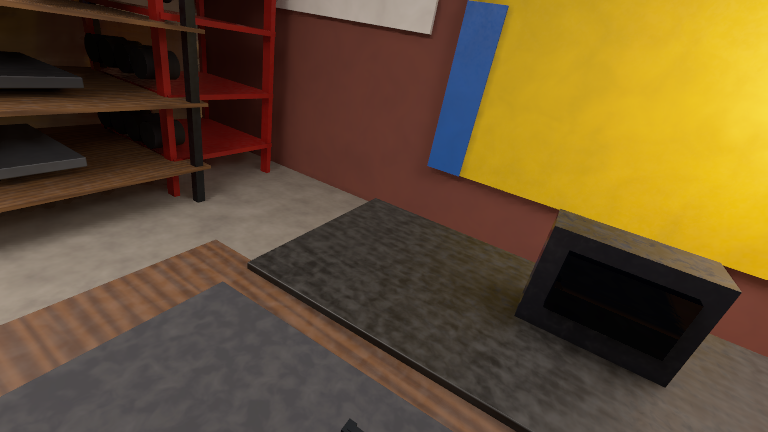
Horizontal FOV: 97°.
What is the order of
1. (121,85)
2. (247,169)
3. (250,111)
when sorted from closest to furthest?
1. (121,85)
2. (247,169)
3. (250,111)

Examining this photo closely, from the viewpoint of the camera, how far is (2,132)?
2.86 metres

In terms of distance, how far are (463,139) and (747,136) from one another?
6.534ft

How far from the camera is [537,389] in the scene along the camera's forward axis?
3.388 feet

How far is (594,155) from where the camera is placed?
2.85 meters

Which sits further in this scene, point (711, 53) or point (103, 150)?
point (103, 150)

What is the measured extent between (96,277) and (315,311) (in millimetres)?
2050

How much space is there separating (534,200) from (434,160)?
1037 millimetres

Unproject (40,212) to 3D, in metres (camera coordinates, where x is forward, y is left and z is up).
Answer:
(2.860, 2.857, 0.029)

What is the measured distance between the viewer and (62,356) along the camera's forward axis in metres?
0.89

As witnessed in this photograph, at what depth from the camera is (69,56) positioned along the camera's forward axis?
3719 millimetres

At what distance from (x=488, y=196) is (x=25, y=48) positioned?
15.907 feet

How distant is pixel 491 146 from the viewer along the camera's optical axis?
3244mm

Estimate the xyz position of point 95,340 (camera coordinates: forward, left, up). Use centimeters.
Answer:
(95.0, 79.7, -34.4)

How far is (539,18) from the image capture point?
2757 millimetres

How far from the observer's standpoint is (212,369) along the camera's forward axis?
91.5 centimetres

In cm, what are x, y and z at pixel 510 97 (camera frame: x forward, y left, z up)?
(303.6, -111.7, 104.6)

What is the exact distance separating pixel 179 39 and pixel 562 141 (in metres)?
4.88

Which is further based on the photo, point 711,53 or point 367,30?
point 367,30

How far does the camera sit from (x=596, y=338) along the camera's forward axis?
1.19m

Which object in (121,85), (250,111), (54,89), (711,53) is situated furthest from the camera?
(250,111)

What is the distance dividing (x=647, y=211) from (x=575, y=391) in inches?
94.30

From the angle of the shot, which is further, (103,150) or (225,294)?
(103,150)
